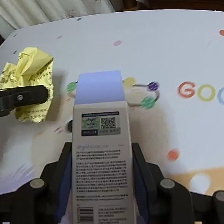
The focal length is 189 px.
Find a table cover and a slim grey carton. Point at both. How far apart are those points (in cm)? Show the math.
Table cover: at (193, 59), depth ≈ 20.1 cm
Slim grey carton: at (102, 158), depth ≈ 10.3 cm
Offset across the image ≈ 13.4 cm
Depth offset = 20.1 - 10.3 = 9.8 cm
Total distance = √(offset across the image² + depth offset²) = √(13.4² + 9.8²) = 16.6 cm
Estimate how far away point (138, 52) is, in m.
0.245
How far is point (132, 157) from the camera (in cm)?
10.3
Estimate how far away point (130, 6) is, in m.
1.022
